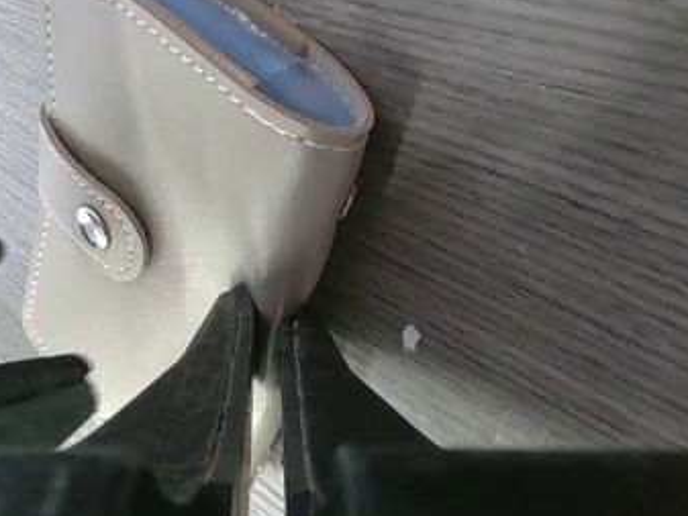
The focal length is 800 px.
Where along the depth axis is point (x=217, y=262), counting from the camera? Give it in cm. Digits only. 14.0
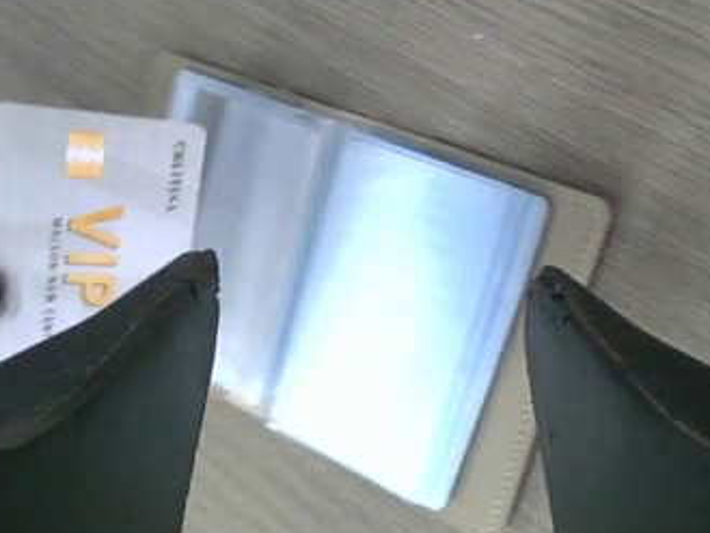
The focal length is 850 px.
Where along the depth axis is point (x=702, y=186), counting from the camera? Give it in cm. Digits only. 21.5
